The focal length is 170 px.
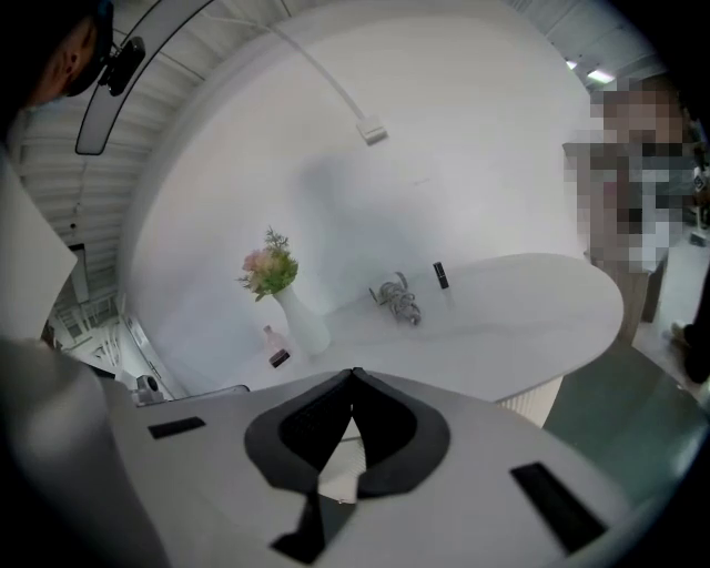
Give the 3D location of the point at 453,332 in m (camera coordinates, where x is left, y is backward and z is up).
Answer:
(-0.179, -0.269, -0.082)

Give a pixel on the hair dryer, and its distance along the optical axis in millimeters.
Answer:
[395, 296], 428 millimeters

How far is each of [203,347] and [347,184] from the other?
1464mm

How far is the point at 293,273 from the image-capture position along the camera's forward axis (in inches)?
15.52

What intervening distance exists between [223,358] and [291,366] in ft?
3.15

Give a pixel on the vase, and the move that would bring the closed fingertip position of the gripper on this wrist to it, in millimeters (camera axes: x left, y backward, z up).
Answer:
(303, 322), offset (120, -308, -38)

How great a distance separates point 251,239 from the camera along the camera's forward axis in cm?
68.6

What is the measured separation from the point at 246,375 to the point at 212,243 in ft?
2.27

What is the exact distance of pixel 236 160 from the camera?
0.58 m

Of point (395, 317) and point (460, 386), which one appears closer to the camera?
point (460, 386)

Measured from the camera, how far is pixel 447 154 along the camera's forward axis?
1.593 ft

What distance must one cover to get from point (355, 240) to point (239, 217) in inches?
22.13

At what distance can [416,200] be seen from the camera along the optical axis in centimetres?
55.5

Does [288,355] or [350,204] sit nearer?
[288,355]

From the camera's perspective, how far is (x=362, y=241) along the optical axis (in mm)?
626

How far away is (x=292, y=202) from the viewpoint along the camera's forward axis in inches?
24.31

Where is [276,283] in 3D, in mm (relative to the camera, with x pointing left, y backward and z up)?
(180, -376, 7)

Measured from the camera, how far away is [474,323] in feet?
0.84

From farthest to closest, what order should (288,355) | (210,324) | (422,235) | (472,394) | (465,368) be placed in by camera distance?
(210,324), (422,235), (288,355), (465,368), (472,394)

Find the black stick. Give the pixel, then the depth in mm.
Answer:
(440, 274), 413 mm
